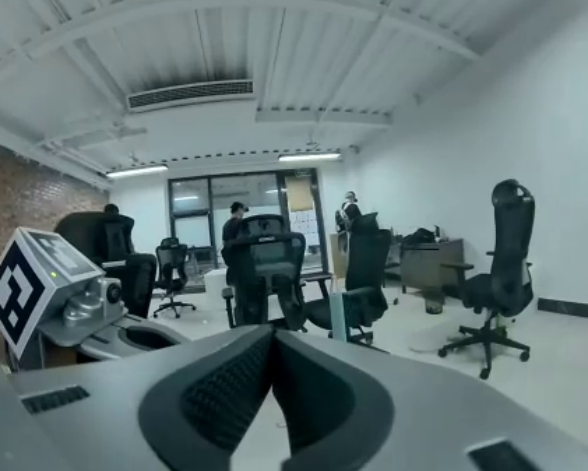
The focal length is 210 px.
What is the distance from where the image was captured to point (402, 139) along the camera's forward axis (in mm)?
3003

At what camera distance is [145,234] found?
12.008 ft

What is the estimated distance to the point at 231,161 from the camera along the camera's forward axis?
410.2cm

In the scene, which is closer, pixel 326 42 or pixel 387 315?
pixel 326 42

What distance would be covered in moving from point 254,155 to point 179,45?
2861 millimetres

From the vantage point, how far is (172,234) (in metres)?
3.979

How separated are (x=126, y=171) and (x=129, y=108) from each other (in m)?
1.757

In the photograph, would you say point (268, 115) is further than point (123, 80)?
Yes

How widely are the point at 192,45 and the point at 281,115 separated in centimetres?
155.5

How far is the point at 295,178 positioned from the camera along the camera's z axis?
4.570 meters

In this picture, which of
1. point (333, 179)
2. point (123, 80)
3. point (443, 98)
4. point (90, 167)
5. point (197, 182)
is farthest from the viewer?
point (333, 179)

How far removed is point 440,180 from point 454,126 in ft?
2.377

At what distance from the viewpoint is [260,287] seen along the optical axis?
4.190 feet

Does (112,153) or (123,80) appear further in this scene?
(112,153)

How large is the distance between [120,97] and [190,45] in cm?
110.8

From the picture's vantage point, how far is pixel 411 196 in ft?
10.091

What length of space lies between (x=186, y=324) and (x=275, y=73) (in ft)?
10.663

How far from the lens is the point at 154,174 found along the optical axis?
373.2cm

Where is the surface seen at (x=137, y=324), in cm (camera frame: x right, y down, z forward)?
(-14.3, 8.6, 15.9)

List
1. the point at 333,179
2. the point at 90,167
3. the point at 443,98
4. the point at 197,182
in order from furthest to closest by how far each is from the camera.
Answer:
the point at 333,179
the point at 197,182
the point at 90,167
the point at 443,98

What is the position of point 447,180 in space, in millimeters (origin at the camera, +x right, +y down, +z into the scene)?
(2010, -681, 2393)

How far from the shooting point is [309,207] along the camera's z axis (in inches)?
181.71

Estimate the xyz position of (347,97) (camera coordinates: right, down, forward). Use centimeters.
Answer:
(77.8, -193.2, 260.3)
